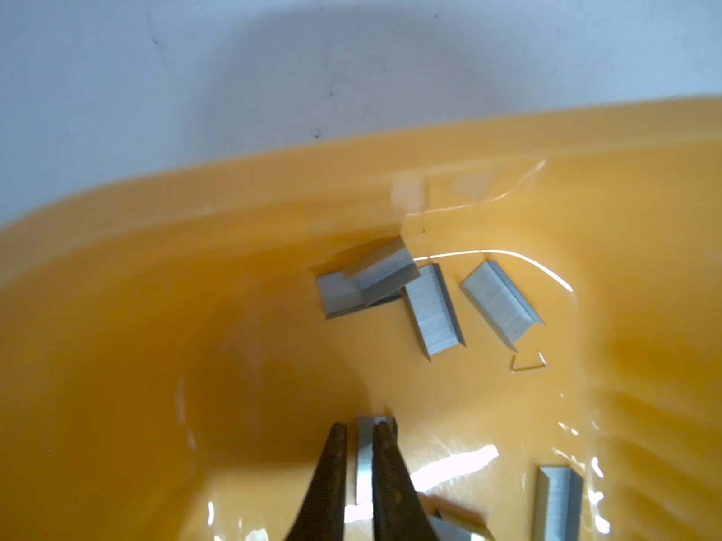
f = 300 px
Query: What's the camera's distance to the spot at (389, 245)? No need to be exact.
Result: ~10 centimeters.
Query: depth of the spot at (276, 355)
No need to be exact.
Result: ~10 centimeters.
Query: From where this photo was taken, how far away is the spot at (406, 53)? No need to be exact.
Result: ~10 centimeters.
Query: For this image, determine the depth of the spot at (137, 80). No need to be exact.
Result: ~9 centimeters.
Query: What's the depth to the spot at (609, 505)? No need to be exact.
Result: ~11 centimeters.
Query: Less than 5.7 centimeters between the lens and the spot at (254, 358)? Reply YES or NO.
Result: NO.
